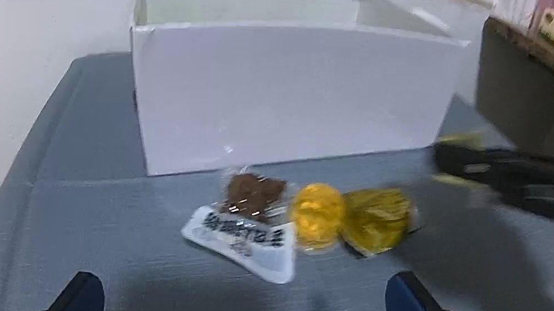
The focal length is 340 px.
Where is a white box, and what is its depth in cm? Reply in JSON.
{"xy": [287, 102], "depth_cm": 24.4}
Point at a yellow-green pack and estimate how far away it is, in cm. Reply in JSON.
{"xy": [379, 219], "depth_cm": 20.5}
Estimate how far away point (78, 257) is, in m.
0.200
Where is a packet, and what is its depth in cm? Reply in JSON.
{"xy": [248, 230], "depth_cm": 22.3}
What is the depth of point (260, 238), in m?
0.220
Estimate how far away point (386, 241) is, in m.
0.205
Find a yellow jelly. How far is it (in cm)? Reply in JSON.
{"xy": [318, 216], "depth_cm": 21.5}
